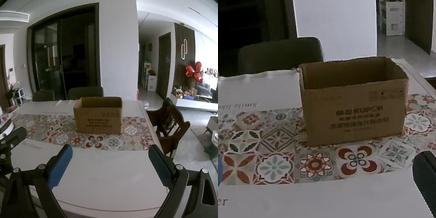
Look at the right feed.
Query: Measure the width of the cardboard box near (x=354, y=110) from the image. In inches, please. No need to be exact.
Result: 9
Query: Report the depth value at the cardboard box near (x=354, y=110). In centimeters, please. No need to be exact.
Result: 49
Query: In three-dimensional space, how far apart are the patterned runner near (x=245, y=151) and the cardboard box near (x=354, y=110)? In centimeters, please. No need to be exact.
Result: 28
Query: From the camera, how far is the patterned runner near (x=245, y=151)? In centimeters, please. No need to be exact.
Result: 53
